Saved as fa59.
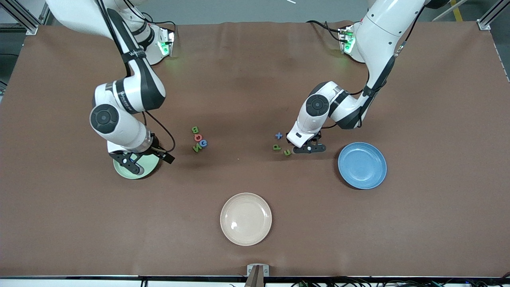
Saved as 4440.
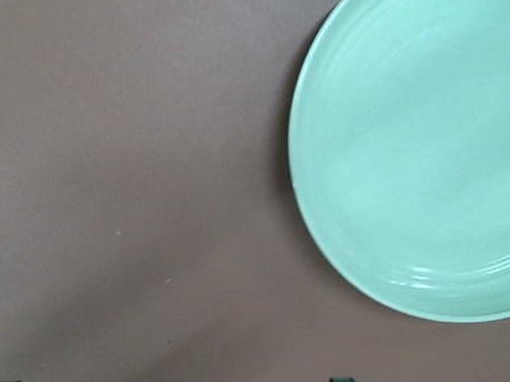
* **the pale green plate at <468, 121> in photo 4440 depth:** 11.4 inches
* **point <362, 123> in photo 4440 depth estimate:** 11.1 inches
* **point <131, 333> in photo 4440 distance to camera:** 11.5 inches
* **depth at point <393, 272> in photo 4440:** 11.4 inches
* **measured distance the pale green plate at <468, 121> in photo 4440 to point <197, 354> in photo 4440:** 7.9 inches
